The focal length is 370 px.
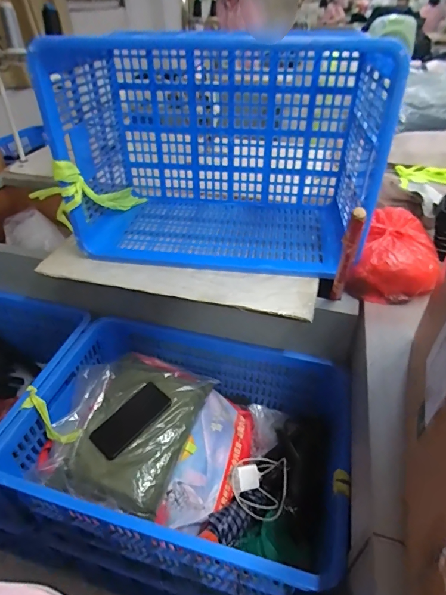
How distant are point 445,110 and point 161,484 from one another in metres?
1.59

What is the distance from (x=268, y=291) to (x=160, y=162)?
49.2 centimetres

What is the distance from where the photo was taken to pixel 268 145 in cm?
92.2

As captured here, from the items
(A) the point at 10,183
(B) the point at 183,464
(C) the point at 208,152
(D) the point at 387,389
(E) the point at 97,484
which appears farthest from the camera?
(A) the point at 10,183

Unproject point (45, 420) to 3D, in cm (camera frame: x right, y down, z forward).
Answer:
(-35.0, 24.1, 73.3)

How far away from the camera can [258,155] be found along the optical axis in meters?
0.94

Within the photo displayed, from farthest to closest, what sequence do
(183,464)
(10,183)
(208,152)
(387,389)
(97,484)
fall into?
(10,183)
(208,152)
(183,464)
(97,484)
(387,389)

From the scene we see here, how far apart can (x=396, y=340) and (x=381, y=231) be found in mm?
242

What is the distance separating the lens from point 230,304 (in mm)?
724

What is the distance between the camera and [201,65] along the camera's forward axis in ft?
2.71

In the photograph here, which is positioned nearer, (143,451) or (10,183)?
(143,451)

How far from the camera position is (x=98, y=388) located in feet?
2.79

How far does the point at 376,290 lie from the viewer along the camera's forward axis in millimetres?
734

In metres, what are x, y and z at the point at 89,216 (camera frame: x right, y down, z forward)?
(-0.296, -0.181, 0.830)

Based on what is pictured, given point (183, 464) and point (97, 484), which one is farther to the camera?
point (183, 464)

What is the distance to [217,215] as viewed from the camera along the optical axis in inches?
38.13

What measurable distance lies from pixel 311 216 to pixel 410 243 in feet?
0.96

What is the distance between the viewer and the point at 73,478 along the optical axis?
72.4 cm

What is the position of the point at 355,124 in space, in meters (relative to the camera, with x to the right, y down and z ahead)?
(0.286, -0.372, 0.805)

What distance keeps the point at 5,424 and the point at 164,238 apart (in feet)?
1.64

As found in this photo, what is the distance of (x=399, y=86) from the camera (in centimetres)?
56.1

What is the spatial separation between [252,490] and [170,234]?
0.60m

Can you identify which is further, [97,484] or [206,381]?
[206,381]
